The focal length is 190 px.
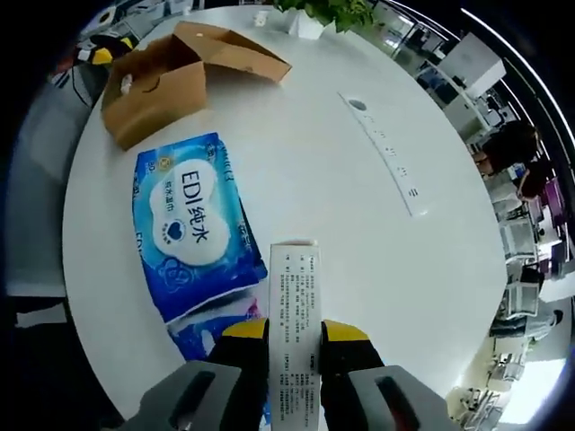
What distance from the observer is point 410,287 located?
0.772 feet

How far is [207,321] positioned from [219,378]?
0.288 ft

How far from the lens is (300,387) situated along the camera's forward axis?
73 mm

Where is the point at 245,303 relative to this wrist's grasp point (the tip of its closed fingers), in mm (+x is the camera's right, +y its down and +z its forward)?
(-51, 2, 15)

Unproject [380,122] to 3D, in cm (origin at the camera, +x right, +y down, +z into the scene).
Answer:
(17.6, -22.6, 31.8)

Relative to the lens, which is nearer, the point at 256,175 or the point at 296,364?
the point at 296,364

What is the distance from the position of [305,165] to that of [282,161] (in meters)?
0.030

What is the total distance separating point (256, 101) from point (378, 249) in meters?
0.297

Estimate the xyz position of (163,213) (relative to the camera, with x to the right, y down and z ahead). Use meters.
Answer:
(-0.122, -0.017, 0.146)

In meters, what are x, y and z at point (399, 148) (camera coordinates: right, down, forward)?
(0.205, -0.164, 0.309)

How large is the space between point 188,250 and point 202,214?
0.117 ft

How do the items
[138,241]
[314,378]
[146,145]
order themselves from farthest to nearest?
[146,145] > [138,241] > [314,378]

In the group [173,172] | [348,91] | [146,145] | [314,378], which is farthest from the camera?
[348,91]

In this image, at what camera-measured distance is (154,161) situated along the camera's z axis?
0.150 m

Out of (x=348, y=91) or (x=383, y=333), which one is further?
(x=348, y=91)

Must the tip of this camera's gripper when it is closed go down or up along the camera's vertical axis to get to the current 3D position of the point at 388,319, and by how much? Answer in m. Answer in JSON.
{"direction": "down", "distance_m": 0.062}

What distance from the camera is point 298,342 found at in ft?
0.275

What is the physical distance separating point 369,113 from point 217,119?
294mm

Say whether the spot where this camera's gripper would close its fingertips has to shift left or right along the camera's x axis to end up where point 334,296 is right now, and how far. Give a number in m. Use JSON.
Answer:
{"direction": "right", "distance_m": 0.034}

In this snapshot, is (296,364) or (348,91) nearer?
(296,364)

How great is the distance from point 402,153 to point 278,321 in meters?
0.366

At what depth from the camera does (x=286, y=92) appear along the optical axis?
0.908 feet

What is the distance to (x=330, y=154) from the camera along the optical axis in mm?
256

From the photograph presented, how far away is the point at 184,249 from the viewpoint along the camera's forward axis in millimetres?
145

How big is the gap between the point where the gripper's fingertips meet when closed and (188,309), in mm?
101

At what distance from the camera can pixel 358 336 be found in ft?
0.265

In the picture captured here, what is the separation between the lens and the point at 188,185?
0.160 meters
